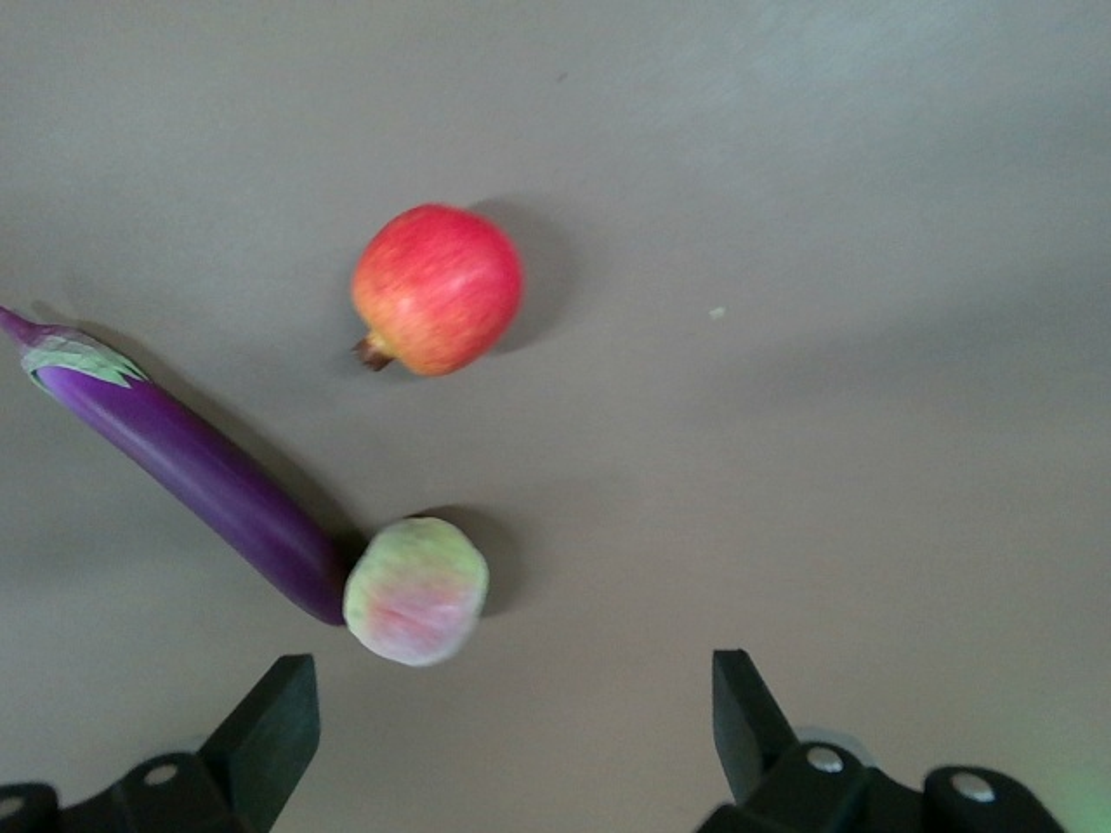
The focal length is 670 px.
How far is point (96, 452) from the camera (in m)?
0.381
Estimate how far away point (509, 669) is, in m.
0.417
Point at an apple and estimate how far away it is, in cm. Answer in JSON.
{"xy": [438, 288], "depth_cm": 28.1}
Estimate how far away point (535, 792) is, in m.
0.445
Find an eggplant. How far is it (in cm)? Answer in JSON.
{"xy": [193, 471], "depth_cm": 34.5}
